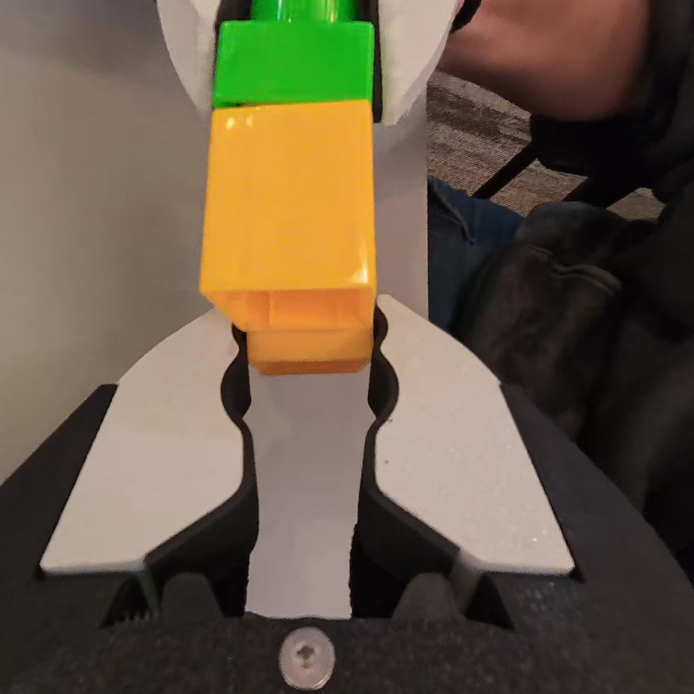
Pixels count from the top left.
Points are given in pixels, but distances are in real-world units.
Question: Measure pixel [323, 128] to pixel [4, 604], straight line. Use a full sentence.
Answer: Going straight from pixel [323, 128] to pixel [4, 604] covers 88 millimeters.

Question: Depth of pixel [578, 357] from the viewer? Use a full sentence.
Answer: Along the camera's viewing axis, pixel [578, 357] is 428 millimeters out.

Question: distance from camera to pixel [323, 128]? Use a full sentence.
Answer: Relative to the camera, pixel [323, 128] sits at a depth of 86 millimeters.

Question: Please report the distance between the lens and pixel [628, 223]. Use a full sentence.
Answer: The camera's distance to pixel [628, 223] comes out to 510 millimeters.

